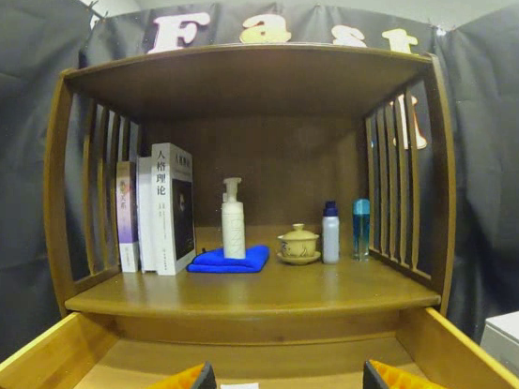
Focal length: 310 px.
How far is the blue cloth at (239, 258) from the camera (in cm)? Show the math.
True size ≈ 14.0 cm
Endpoints: (193, 260), (267, 258)
Size in pixels = sqrt((267 - 193)^2 + (260 - 258)^2) = 74 px
Depth = focal length * true size / size in pixels = 310 * 14.0 / 74 = 58.6 cm
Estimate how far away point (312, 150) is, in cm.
67.1
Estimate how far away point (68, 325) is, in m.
0.325
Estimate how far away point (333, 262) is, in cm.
58.9
